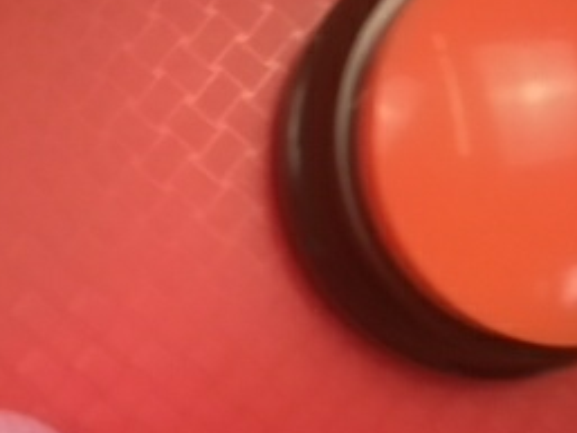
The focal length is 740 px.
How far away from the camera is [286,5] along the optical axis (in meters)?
0.167

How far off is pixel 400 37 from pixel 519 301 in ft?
0.161

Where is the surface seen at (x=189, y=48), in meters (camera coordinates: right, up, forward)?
(-0.020, 0.035, 0.161)

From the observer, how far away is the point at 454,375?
0.165 metres

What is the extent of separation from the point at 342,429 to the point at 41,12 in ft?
0.354

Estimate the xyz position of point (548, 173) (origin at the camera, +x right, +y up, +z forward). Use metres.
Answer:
(0.044, 0.007, 0.137)

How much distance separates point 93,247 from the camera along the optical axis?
15.0 centimetres

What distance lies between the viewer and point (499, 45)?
5.43 inches

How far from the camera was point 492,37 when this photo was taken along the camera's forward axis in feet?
0.453

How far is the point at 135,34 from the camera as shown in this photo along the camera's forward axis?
159mm

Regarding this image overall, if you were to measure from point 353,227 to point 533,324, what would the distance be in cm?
3.5

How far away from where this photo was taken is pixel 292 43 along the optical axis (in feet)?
0.546

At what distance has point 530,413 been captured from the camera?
6.60 inches

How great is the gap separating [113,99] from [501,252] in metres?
0.081

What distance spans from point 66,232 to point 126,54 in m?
0.039

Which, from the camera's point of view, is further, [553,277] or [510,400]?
[510,400]

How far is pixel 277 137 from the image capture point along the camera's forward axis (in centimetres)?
16.0

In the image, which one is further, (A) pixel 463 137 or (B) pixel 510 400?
(B) pixel 510 400

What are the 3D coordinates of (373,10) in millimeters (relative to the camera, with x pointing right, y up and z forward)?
(15, 37, 146)

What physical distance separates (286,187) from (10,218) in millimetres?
57
